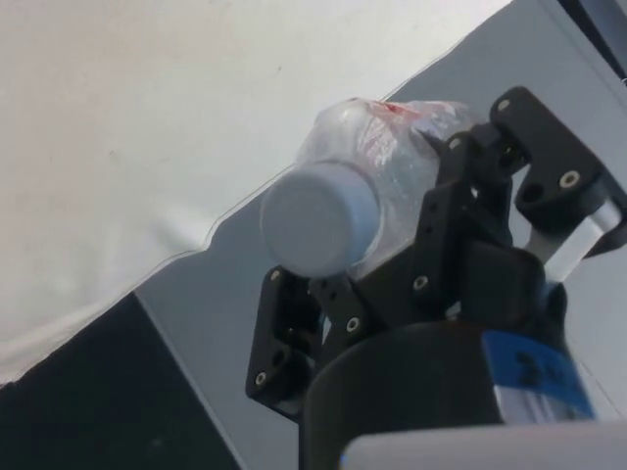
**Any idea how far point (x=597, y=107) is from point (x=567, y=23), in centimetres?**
18 cm

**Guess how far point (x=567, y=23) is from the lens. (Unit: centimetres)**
118 cm

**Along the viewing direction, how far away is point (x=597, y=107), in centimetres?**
116 cm

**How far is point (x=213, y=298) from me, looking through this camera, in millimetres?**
1359 mm

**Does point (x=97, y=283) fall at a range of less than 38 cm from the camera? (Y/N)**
N

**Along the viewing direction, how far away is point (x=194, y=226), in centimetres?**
77 cm

